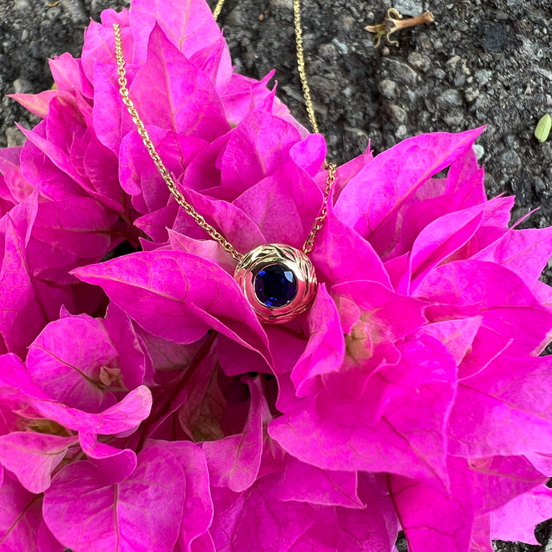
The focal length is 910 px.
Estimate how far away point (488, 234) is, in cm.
13.2
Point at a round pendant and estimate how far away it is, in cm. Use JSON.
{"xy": [277, 282], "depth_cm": 12.2}
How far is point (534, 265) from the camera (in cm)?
13.1
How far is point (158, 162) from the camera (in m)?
0.129
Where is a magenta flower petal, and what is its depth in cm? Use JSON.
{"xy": [178, 296], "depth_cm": 11.8}
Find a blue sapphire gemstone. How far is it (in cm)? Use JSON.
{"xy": [275, 286], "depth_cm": 12.3}
